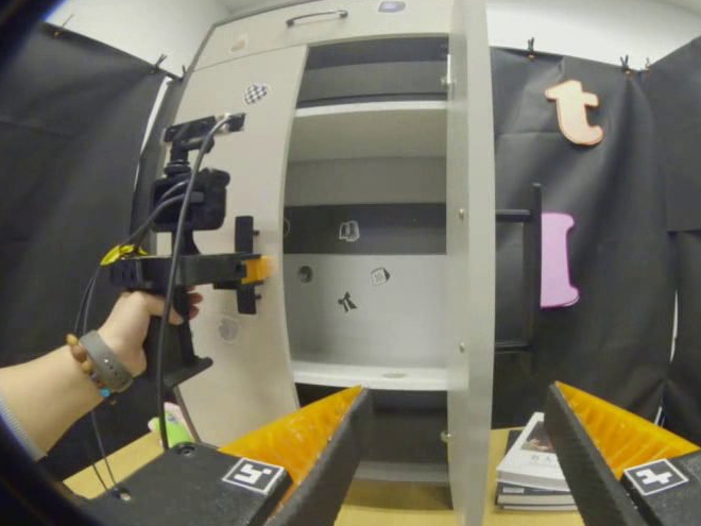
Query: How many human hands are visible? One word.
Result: One
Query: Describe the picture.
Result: A tall, pale cabinet stands open in front of black cloth hangings, with a hand holding a black gripper device at its left door and orange-tipped gripper fingers in the foreground.
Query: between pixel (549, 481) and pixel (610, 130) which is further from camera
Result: Of the two, pixel (549, 481) and pixel (610, 130), the farther is pixel (610, 130).
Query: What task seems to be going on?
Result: Someone seems to be opening or closing a cabinet door using a hand-held gripper.
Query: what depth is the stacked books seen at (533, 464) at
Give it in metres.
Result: From the viewpoint of this photo, the stacked books seen at (533, 464) is 0.471 metres away.
